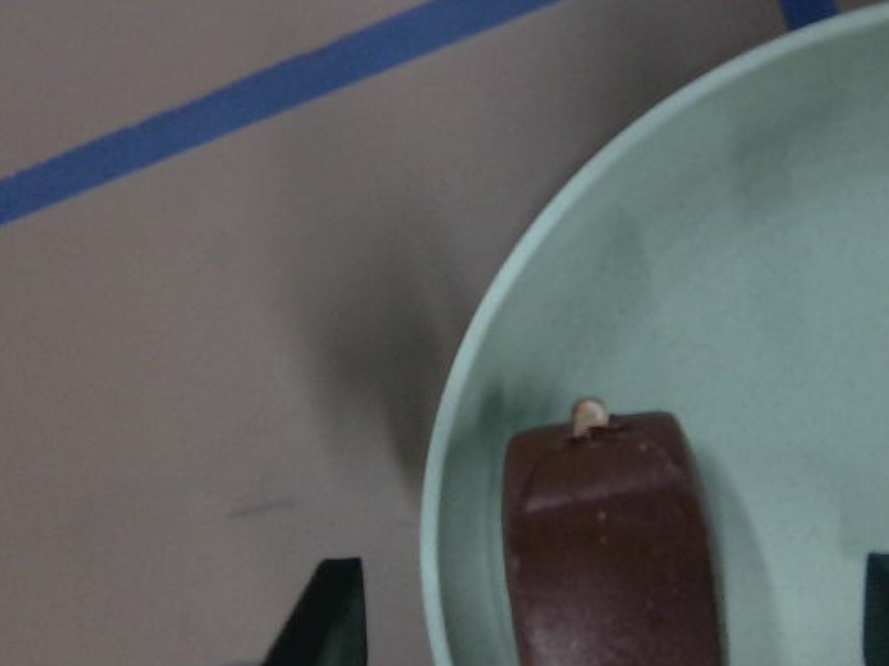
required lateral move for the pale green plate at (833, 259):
Right
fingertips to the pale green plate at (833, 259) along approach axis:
0.5 cm
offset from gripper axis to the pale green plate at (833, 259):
4.4 cm to the right, 6.2 cm up
